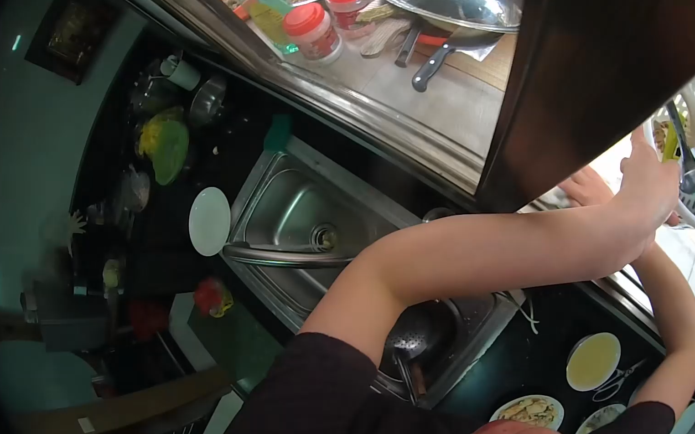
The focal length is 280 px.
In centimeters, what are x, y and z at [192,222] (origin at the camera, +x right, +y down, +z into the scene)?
(-55.7, 2.3, 89.5)

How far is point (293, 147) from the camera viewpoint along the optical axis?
798 mm

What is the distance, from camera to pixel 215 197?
85.2 cm

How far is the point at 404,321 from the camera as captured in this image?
0.676 meters

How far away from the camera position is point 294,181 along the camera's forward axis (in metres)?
0.905

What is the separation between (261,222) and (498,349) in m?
0.775

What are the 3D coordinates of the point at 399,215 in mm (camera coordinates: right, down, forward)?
(124, -4, 660)

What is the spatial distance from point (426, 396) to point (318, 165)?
2.169 ft

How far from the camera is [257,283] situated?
0.806m

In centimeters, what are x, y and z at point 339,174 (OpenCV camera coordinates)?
(-2.2, -11.2, 73.0)

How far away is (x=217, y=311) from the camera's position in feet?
4.948

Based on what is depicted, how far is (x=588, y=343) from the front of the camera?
1.278ft

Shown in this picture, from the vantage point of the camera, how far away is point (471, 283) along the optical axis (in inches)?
7.50

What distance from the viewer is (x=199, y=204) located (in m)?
0.878

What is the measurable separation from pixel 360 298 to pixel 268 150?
2.301 ft
